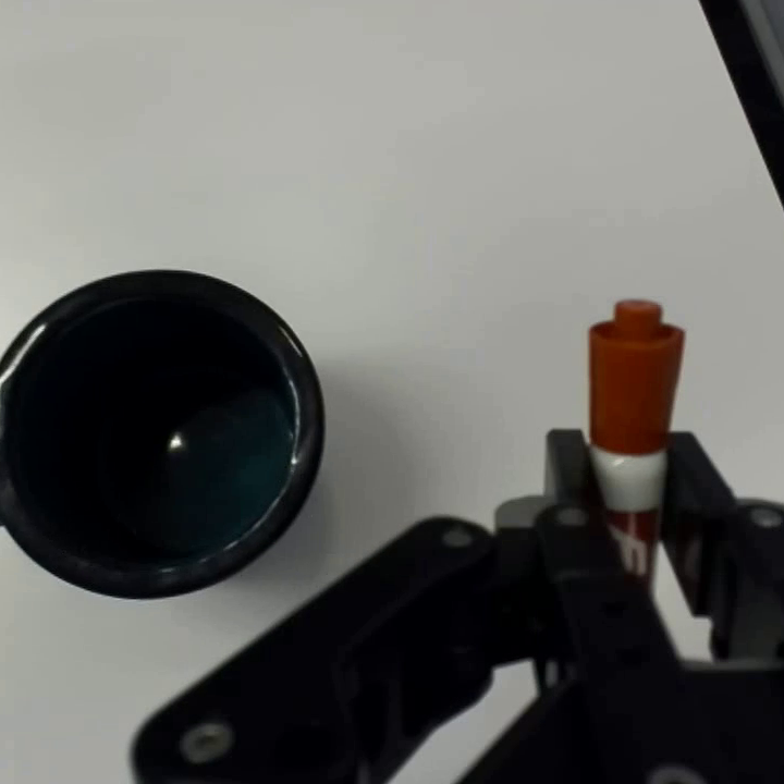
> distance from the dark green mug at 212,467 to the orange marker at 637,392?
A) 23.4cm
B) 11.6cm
A
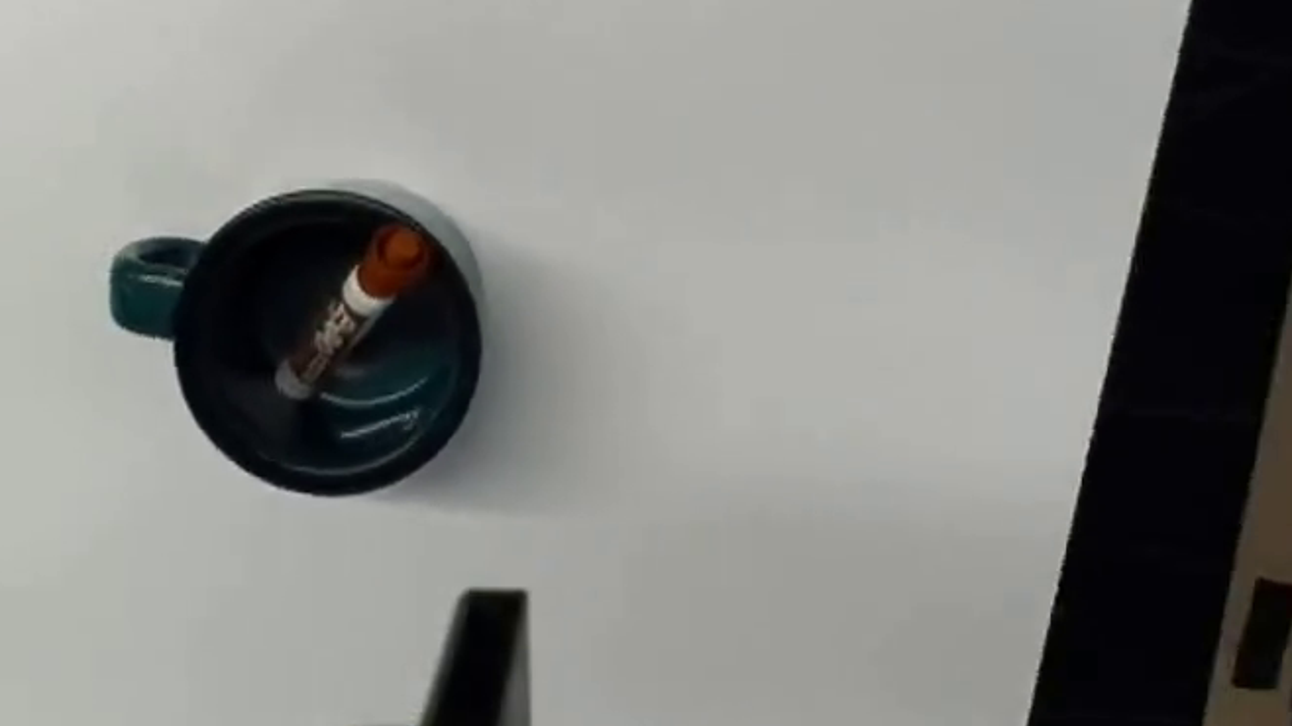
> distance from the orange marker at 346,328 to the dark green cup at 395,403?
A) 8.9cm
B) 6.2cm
B
